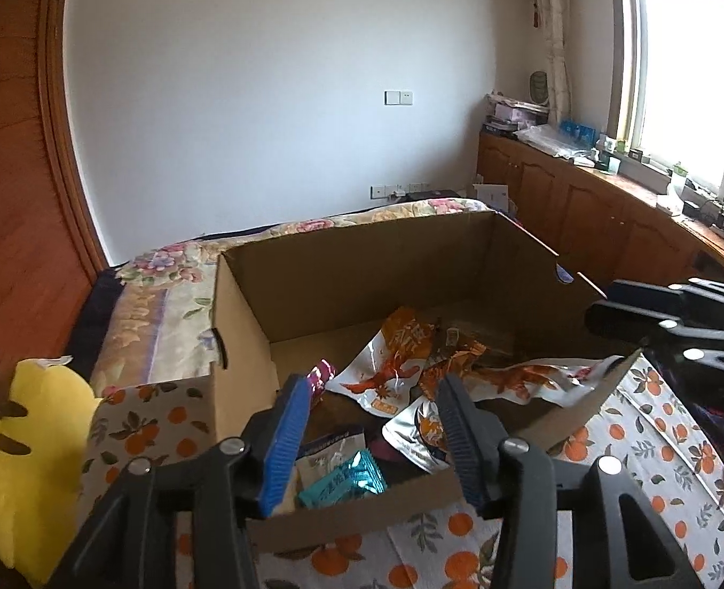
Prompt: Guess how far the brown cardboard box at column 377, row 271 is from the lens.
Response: 34.4cm.

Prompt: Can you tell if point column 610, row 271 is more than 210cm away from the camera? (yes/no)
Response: No.

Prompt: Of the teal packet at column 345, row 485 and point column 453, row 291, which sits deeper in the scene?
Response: Point column 453, row 291.

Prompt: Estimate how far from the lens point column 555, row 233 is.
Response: 150.1cm.

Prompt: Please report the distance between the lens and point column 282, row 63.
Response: 138.0cm.

